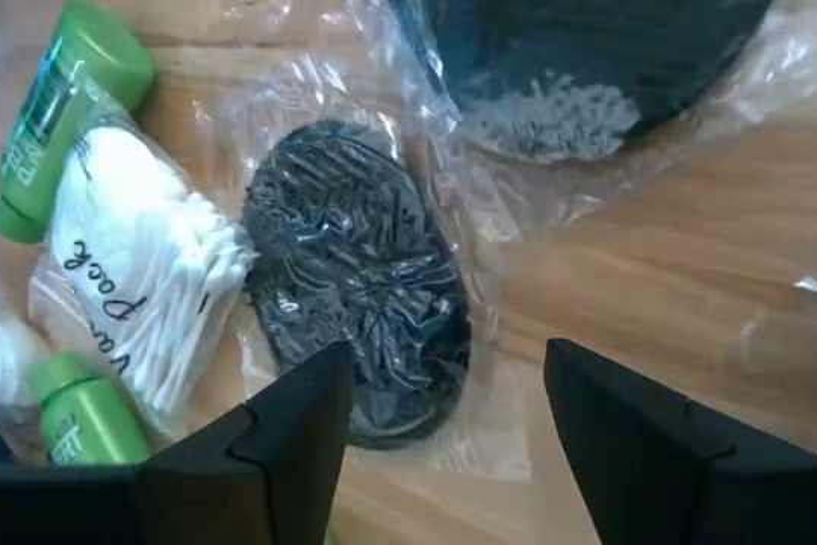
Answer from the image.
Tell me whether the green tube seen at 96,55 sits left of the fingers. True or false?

true

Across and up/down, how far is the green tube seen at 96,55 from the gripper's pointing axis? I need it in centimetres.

left: 11.5 cm and up: 6.7 cm

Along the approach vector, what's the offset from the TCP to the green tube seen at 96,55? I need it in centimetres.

approx. 8.0 cm

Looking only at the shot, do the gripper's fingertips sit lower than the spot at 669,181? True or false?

true

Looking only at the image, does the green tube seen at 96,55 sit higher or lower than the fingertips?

higher

